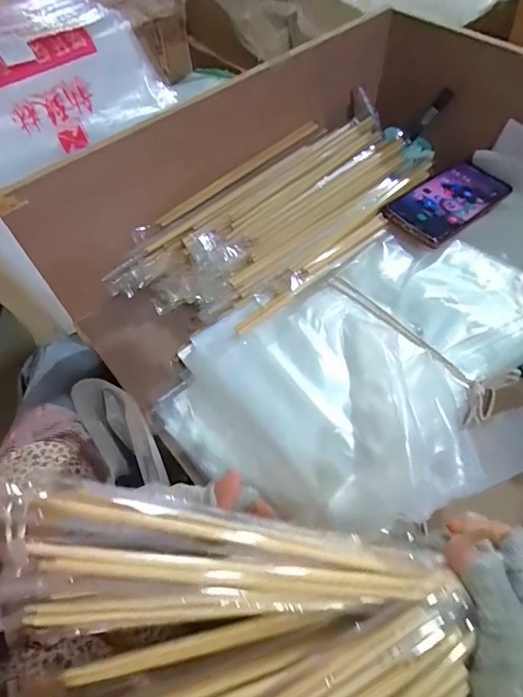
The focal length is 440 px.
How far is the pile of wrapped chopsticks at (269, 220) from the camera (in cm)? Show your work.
Endpoints: (156, 313), (418, 147)
Physical span ≈ 36.3 cm
Span in pixels = √((418 − 156)² + (313 − 147)²) = 310 px
Depth = focal length × physical span / span in pixels = 440 × 36.3 / 310 = 51.5 cm
